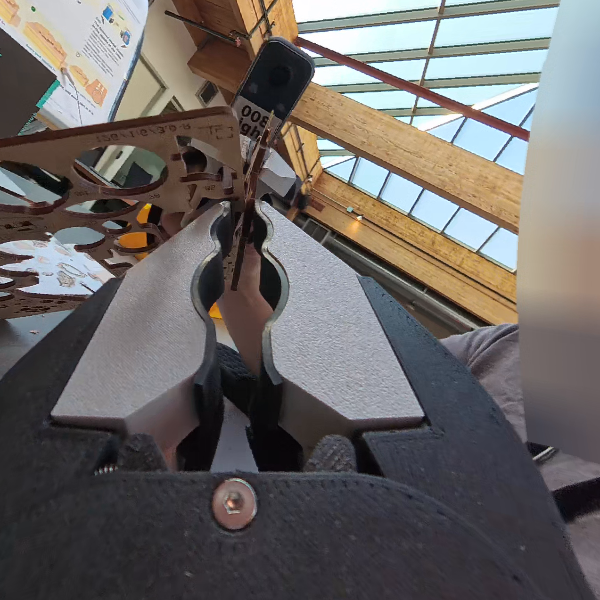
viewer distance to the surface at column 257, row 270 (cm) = 31.3
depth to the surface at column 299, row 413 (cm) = 7.4
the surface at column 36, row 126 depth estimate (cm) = 51.0
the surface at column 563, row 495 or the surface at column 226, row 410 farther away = surface at column 226, row 410
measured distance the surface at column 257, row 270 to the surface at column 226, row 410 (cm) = 14.7
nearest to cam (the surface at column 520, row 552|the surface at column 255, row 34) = surface at column 520, row 552
